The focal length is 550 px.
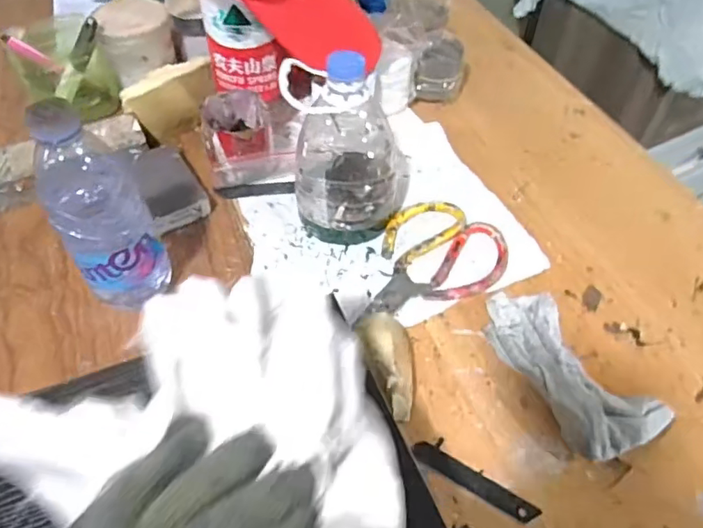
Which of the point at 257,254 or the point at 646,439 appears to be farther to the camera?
the point at 257,254

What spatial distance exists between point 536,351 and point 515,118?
0.347 metres

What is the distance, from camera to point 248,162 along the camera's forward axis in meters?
0.586

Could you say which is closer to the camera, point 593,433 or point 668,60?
point 593,433

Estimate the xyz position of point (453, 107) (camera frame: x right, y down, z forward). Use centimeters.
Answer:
(13.0, -19.8, 70.3)

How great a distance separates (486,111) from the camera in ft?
2.294

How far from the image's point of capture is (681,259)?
1.810ft

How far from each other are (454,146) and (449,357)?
0.931ft

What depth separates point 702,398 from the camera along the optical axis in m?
0.455

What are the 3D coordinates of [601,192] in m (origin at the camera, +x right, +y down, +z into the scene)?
(0.271, -0.077, 0.599)

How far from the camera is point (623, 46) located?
47.17 inches

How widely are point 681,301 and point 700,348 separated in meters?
0.051

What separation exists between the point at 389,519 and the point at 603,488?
23.2cm

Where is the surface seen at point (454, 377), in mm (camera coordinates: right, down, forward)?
(86, 95, 462)

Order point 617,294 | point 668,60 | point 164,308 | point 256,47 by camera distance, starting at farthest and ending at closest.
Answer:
point 668,60 > point 256,47 > point 617,294 > point 164,308

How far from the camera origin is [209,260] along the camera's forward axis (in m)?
0.538

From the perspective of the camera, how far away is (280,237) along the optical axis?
0.556 metres

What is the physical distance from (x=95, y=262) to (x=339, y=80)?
24.8 cm

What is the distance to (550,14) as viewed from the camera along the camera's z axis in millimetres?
1360

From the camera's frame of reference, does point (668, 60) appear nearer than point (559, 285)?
No

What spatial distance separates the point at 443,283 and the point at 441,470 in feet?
0.565

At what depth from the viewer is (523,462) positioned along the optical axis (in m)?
0.419

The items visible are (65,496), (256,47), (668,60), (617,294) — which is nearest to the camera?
(65,496)
